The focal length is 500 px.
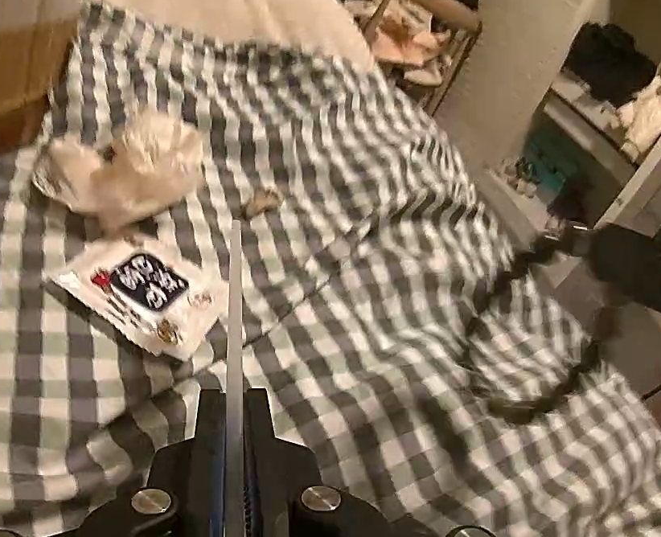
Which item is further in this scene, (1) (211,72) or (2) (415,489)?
(1) (211,72)

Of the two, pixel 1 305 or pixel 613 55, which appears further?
pixel 613 55

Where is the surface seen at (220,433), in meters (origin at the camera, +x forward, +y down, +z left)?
(0.097, 0.034, 0.022)

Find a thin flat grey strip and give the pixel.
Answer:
[236,307]

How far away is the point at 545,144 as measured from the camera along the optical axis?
7.523ft

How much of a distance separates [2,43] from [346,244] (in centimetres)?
20.4

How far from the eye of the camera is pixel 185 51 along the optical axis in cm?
36.1

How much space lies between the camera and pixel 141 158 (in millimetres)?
205

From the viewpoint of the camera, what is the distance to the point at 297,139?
1.110ft

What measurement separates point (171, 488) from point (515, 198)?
2416mm

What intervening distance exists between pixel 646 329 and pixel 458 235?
2643mm

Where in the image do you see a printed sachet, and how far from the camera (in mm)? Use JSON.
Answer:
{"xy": [142, 291], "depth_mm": 197}

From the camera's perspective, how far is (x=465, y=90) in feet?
8.086

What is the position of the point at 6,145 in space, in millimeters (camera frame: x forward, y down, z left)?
(203, -64, 158)

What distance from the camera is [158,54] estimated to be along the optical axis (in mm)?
339

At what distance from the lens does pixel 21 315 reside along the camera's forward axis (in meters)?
0.159

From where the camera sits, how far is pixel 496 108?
2.340m

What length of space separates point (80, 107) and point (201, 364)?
183 millimetres

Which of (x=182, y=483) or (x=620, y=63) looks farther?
(x=620, y=63)

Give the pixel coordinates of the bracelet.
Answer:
[528, 347]

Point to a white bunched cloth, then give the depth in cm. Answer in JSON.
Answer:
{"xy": [134, 170], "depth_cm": 20.4}
